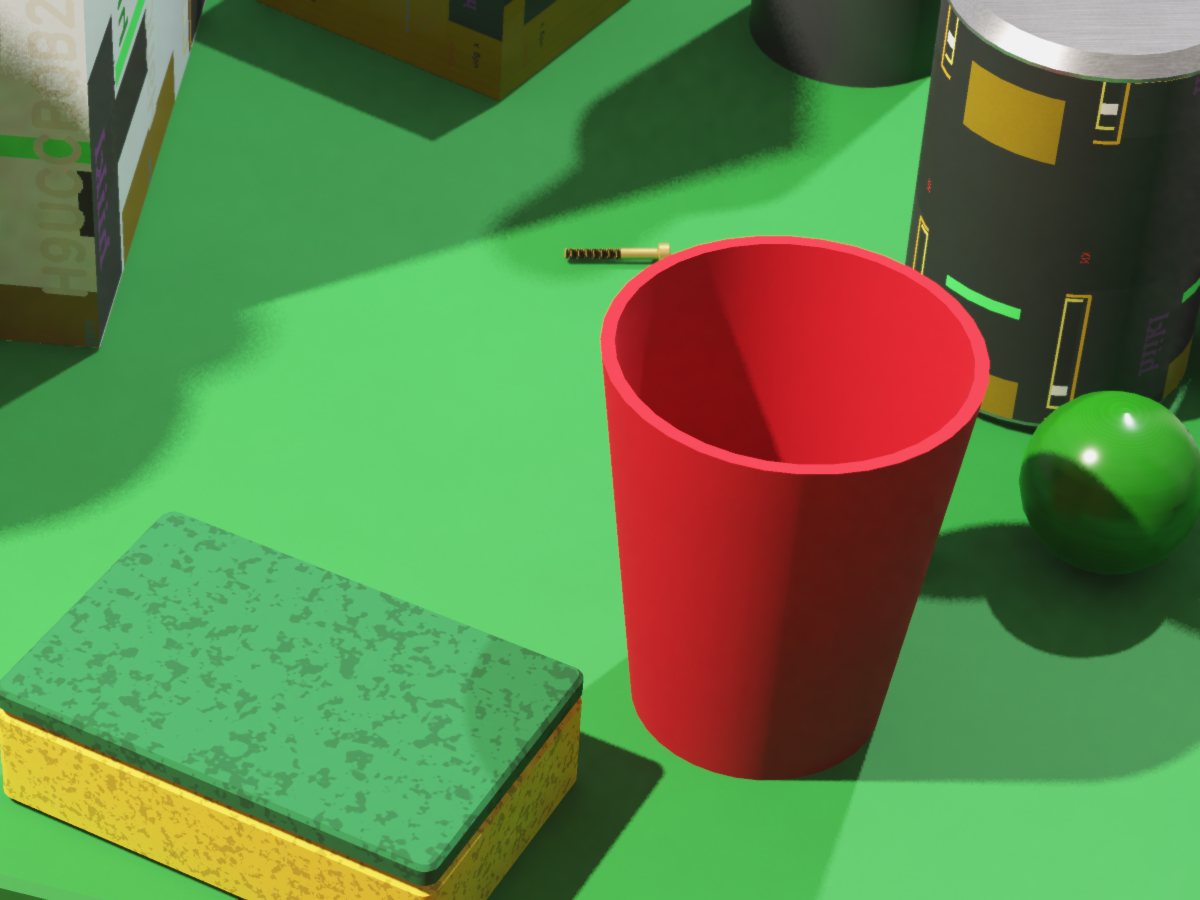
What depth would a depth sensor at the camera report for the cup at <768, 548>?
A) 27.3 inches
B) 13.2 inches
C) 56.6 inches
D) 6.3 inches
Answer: A
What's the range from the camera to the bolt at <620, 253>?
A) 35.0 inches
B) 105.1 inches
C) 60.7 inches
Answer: A
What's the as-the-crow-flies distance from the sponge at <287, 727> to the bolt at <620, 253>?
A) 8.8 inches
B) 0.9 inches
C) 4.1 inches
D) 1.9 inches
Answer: A
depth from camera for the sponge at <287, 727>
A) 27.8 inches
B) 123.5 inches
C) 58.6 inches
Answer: A
